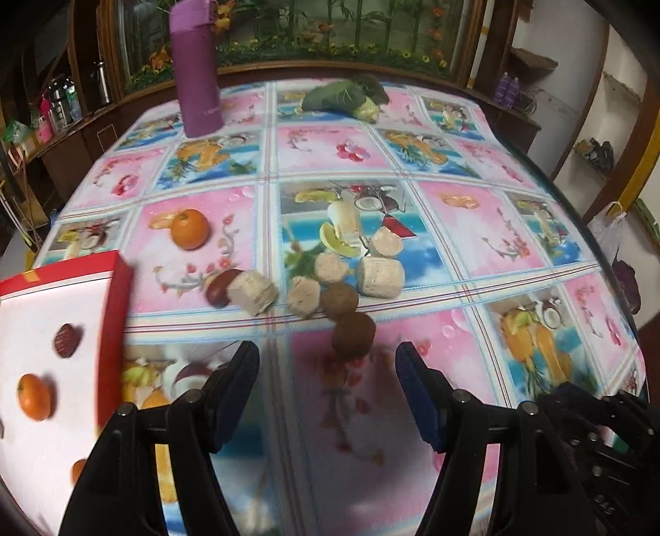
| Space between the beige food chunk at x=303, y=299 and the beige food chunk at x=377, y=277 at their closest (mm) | 24 |
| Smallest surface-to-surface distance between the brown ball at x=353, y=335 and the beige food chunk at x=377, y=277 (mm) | 20 |
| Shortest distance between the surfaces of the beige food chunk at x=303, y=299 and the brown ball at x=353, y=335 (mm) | 16 |
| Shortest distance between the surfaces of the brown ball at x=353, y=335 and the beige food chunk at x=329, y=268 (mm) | 29 |
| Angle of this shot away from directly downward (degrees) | 37 |
